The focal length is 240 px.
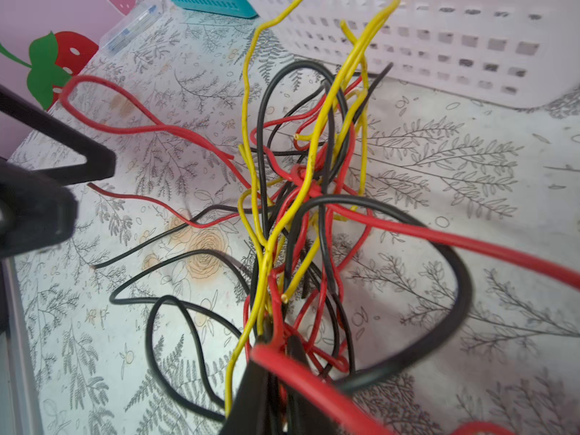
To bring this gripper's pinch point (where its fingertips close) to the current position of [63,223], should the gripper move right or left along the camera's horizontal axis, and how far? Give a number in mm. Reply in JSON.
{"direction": "left", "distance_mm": 64}

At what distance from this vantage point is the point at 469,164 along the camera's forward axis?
0.462 ft

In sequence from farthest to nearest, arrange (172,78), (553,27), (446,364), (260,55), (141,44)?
(141,44), (172,78), (260,55), (446,364), (553,27)

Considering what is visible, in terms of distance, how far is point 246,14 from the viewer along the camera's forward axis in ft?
0.872

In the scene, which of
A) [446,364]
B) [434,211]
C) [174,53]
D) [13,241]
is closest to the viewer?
[13,241]

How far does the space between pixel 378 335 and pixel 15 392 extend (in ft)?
1.026

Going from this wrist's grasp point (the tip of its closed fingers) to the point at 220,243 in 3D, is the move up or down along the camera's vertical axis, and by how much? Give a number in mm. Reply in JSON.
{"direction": "up", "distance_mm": 30}

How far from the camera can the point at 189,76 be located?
283 mm

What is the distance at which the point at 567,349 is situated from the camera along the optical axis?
0.105m

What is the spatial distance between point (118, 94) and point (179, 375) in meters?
0.366

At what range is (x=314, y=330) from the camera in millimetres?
130

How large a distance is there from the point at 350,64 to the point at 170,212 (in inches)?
7.37

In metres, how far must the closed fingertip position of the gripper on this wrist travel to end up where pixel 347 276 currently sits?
0.064

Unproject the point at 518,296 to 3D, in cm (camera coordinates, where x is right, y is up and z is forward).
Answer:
(10.2, -3.3, 11.5)

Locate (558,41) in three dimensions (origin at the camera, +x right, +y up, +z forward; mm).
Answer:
(99, 61, 93)

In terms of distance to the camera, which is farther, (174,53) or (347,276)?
(174,53)

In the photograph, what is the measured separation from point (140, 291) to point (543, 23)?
0.268 meters

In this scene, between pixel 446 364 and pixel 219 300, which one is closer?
pixel 446 364

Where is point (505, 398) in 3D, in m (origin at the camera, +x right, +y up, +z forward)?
(0.088, -0.069, 0.106)

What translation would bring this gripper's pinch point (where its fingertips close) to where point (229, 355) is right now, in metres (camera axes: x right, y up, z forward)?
(-0.032, -0.032, 0.057)

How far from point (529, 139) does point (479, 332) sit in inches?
3.88

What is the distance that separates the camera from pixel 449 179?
14.2 cm

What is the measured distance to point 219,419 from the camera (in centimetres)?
14.0

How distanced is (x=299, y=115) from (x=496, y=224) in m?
0.142

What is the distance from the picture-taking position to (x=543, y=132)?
133mm

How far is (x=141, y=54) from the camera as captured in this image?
1.170ft

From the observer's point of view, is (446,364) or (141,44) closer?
(446,364)
